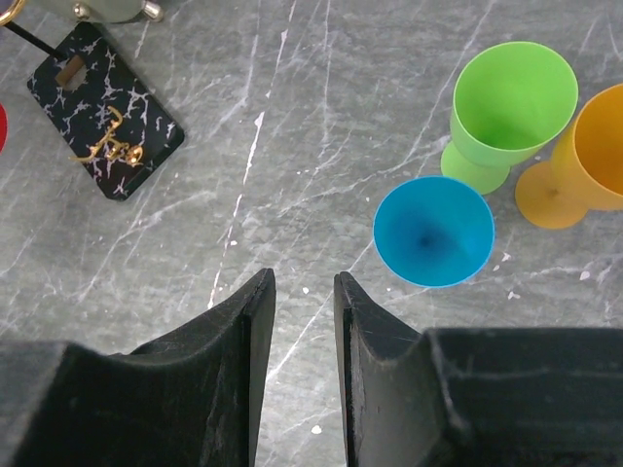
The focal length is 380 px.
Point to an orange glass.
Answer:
(584, 161)

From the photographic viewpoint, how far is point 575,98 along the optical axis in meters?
0.263

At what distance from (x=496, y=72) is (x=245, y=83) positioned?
332 mm

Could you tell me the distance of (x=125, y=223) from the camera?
1.741 feet

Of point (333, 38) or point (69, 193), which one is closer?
point (333, 38)

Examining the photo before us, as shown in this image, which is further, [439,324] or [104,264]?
[104,264]

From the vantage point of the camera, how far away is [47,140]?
22.89 inches

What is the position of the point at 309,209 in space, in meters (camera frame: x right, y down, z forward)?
(-0.012, -0.026, 0.471)

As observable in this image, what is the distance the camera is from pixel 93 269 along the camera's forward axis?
53.4 centimetres

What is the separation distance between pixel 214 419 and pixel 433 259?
0.318 meters

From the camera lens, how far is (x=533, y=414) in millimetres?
34

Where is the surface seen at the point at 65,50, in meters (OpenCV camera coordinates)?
(-0.380, -0.272, 0.569)

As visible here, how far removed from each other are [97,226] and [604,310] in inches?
24.85

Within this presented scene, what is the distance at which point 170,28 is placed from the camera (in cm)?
55.3

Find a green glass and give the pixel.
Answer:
[511, 102]

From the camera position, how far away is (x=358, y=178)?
0.462 m

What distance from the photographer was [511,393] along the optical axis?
0.035 metres

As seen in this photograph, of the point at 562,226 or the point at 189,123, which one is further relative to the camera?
the point at 189,123

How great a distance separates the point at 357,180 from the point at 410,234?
119 millimetres
